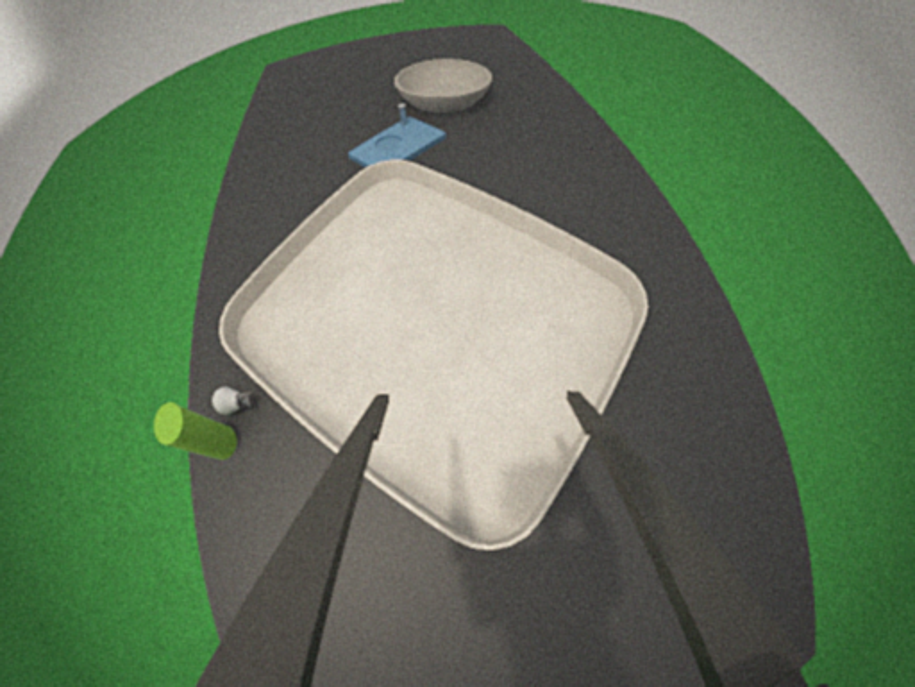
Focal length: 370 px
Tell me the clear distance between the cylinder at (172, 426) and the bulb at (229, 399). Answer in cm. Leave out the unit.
0.9

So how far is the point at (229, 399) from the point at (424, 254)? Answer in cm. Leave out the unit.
23.0

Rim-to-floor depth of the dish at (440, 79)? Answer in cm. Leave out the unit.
3.8

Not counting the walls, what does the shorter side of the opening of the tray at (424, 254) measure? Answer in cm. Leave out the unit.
27.1

